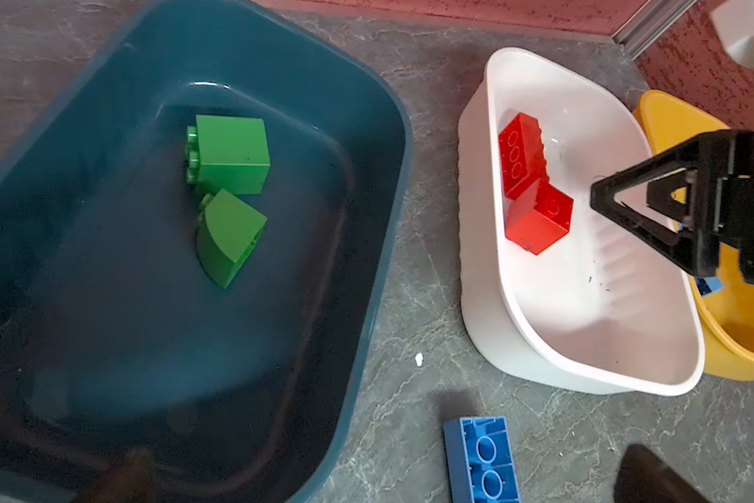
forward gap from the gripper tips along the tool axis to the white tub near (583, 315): 22.9 cm
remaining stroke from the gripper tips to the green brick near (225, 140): 19.5 cm
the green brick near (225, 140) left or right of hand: left
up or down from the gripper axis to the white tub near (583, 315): down
